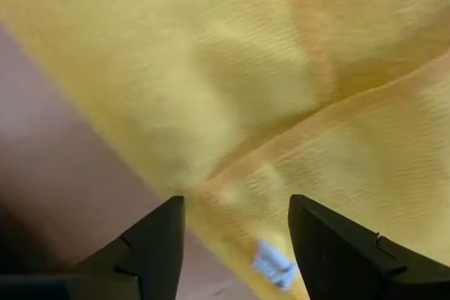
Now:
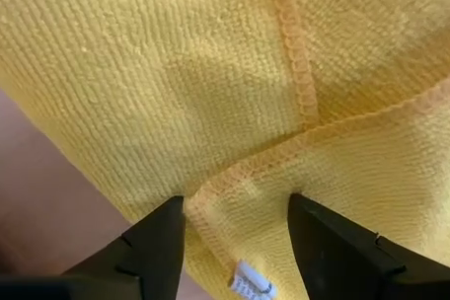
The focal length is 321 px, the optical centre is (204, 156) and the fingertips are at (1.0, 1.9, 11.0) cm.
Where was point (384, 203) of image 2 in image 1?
[401, 177]
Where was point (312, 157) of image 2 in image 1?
[328, 135]
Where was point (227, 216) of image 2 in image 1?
[249, 201]
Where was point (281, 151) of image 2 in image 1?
[299, 132]
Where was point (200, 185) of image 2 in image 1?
[221, 171]
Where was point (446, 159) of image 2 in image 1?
out of view
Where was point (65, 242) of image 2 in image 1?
[100, 228]
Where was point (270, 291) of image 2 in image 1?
[291, 270]
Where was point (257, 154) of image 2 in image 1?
[275, 137]
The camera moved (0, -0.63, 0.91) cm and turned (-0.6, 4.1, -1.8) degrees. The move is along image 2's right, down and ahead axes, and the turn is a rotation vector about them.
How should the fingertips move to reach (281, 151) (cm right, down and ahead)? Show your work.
Same point in image 1: (299, 132)
Lens distortion: small
With the camera's turn undone = (299, 132) rotated by (0.6, -4.1, 1.8) degrees = (275, 132)
Disparity in y = 132 − 151 = -19 px
Pixels from centre = 132 − 156 = -24 px
Depth = (focal length × move down − pixels from centre × move ahead) / disparity = (321 × (-0.63) − (-24) × 0.91) / (-19) = (-202.23 − (-21.84)) / (-19) = -180.39 / (-19) = 9.5 cm
Right of the camera = (x − centre x) × depth / focal length = (281 − 204) × 9.5 / 321 = 2.3 cm
Down from the camera = (y − centre y) × depth / focal length = (151 − 156) × 9.5 / 321 = -0.1 cm
Offset = (right, down, depth) − fingertips = (2.3, -0.1, 9.5) − (1.0, 1.9, 11.0) = (1.3, -2.0, -1.5) cm
Would the fingertips close on that exact spot? no
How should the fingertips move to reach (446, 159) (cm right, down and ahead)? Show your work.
Same point in image 1: out of view, so can't triangulate
Depth by eye ≈ 9.6 cm
Right of the camera = (x − centre x) × depth / focal length = (446 − 204) × 9.6 / 321 = 7.2 cm
Down from the camera = (y − centre y) × depth / focal length = (159 − 156) × 9.6 / 321 = 0.1 cm
Offset = (right, down, depth) − fingertips = (7.2, 0.1, 9.6) − (1.0, 1.9, 11.0) = (6.2, -1.8, -1.4) cm
Would the fingertips close on that exact spot? no
